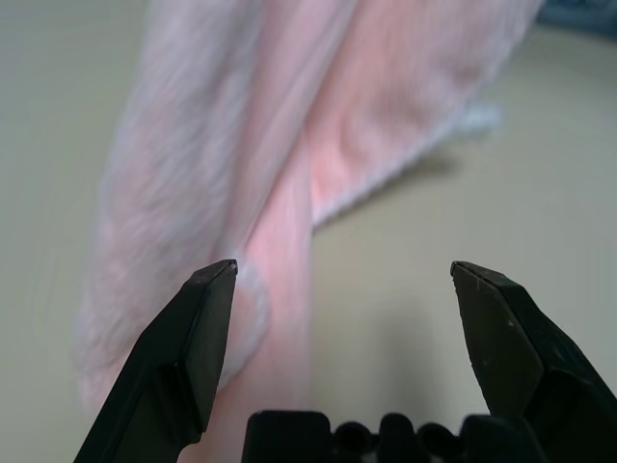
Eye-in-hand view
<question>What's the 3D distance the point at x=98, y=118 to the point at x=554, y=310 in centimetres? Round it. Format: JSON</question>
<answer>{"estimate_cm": 34}</answer>
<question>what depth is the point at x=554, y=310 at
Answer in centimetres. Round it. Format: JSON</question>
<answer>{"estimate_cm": 18}</answer>
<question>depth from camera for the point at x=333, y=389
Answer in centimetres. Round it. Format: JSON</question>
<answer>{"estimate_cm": 17}</answer>
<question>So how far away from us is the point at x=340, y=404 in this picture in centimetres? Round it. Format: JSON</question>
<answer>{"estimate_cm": 16}</answer>
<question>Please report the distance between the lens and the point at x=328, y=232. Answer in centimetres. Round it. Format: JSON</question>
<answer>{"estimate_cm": 22}</answer>
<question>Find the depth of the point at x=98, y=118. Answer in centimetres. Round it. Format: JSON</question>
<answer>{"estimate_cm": 30}</answer>
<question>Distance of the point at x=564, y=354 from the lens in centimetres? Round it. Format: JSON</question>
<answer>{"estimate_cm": 7}</answer>
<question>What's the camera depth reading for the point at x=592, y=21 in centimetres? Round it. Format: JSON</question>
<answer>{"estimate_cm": 32}</answer>
